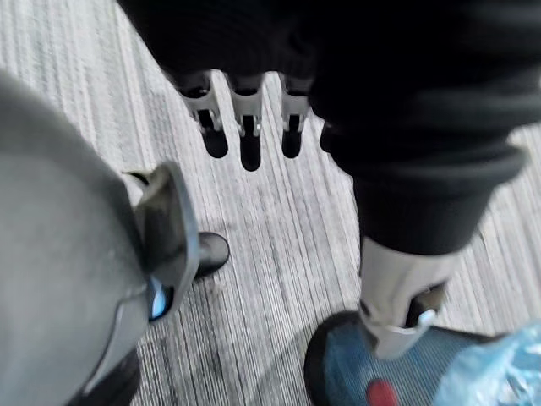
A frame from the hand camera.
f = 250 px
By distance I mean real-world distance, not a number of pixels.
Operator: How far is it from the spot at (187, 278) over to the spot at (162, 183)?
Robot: Approximately 3.2cm.
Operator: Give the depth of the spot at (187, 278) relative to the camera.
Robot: Approximately 8.4cm.
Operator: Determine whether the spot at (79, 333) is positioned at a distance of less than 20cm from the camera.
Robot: Yes.
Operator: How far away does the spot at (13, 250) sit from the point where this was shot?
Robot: Approximately 6.0cm.
